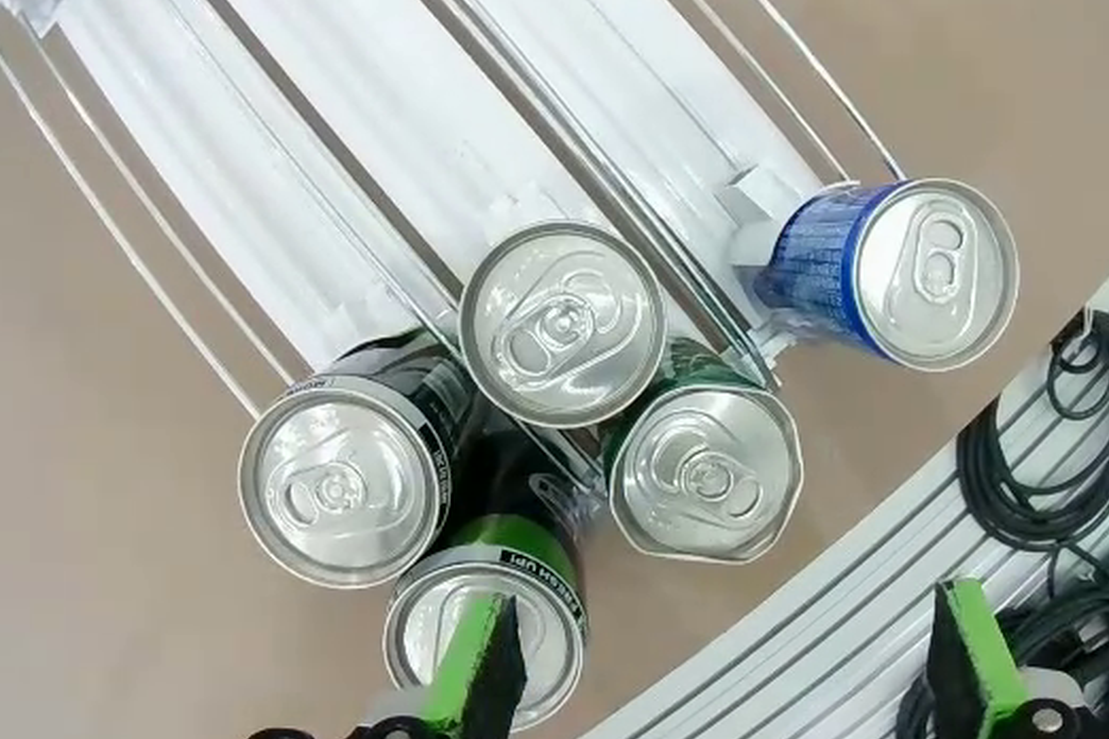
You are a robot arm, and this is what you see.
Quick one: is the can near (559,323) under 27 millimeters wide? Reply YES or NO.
NO
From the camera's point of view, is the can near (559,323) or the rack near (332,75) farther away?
The rack
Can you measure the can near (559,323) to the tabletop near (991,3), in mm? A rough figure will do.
Approximately 293 millimeters
